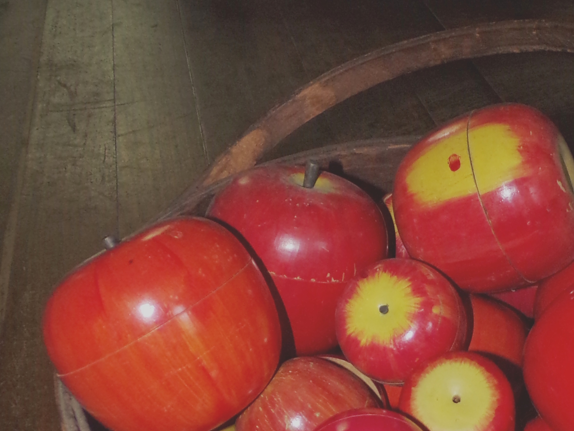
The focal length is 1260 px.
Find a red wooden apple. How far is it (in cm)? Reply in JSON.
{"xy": [165, 332], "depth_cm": 62.5}
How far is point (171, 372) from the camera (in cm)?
63.2
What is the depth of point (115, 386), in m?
0.628
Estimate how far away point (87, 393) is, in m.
0.634
